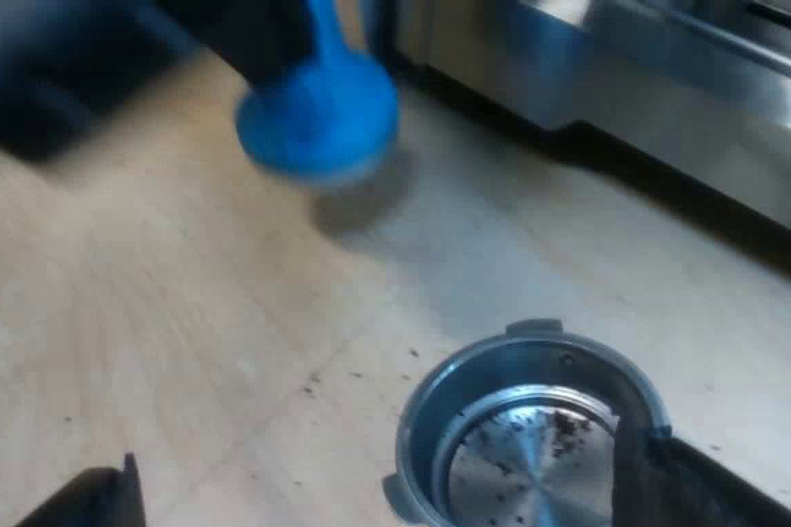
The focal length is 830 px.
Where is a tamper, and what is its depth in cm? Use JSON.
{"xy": [318, 101], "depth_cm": 24.0}
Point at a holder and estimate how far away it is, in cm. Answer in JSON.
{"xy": [530, 457], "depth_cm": 20.3}
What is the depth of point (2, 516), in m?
0.236
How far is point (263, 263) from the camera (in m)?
0.277
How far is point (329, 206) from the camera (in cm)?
28.8
